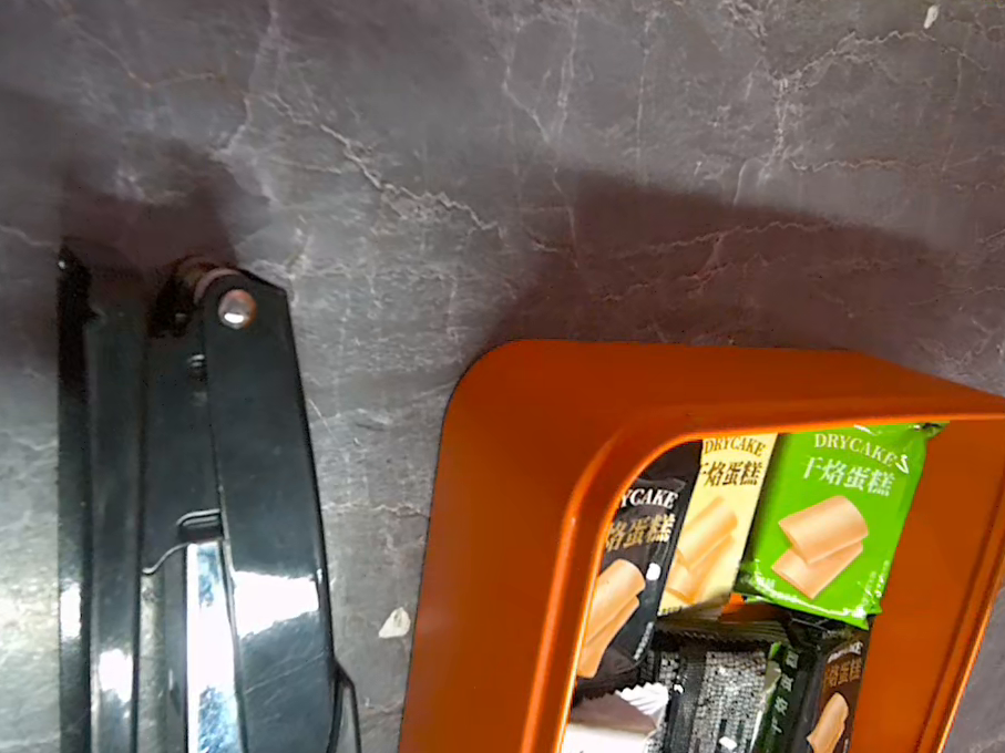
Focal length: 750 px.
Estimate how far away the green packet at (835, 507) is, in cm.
24.7
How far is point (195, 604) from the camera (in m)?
0.140
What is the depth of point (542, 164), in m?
0.179
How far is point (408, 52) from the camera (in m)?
0.155
